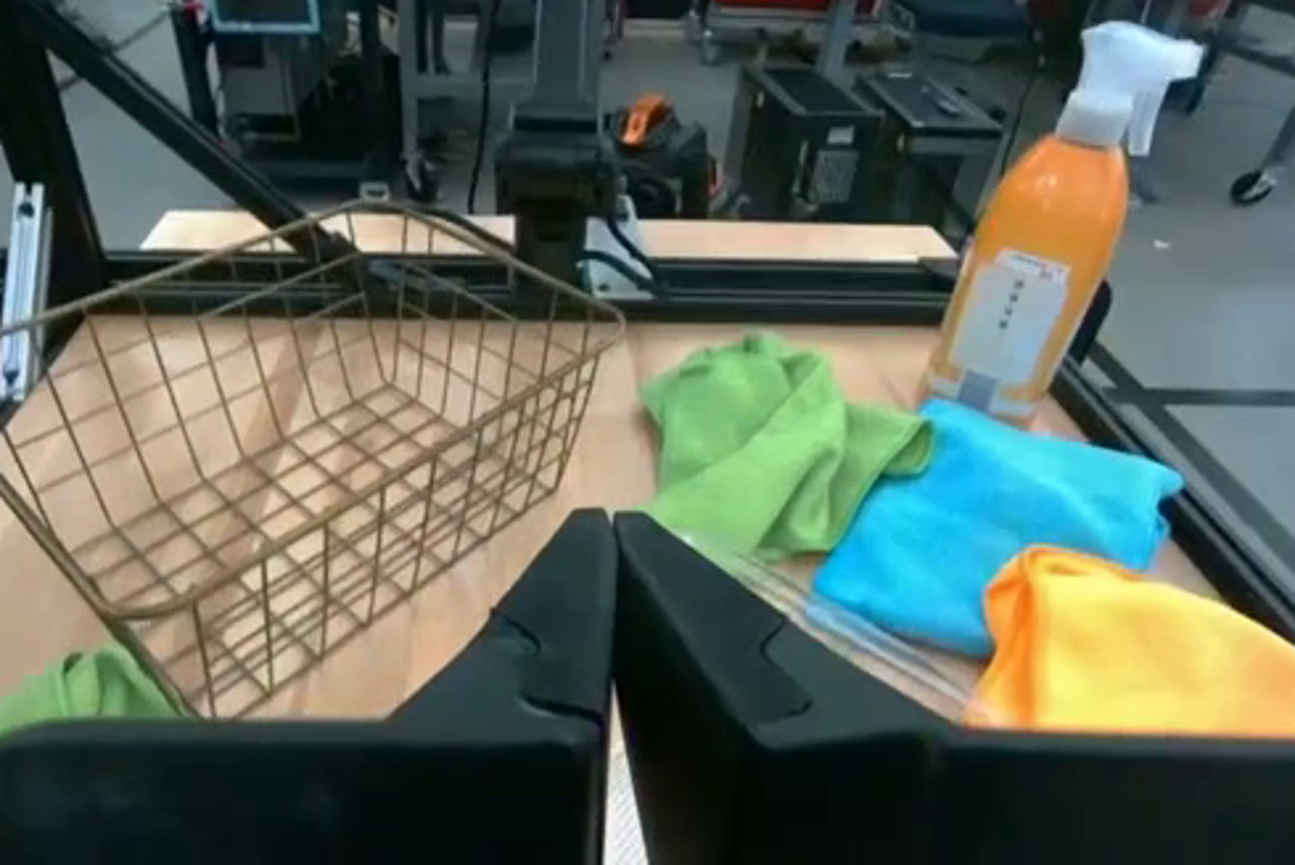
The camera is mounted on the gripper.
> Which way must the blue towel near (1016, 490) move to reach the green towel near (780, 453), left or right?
left
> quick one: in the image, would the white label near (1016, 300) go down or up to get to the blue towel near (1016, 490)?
down
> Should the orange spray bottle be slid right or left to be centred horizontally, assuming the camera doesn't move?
left
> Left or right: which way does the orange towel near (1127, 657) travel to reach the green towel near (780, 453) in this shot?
left
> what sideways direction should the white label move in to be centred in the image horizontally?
left
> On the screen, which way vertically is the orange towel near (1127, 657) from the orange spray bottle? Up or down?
down
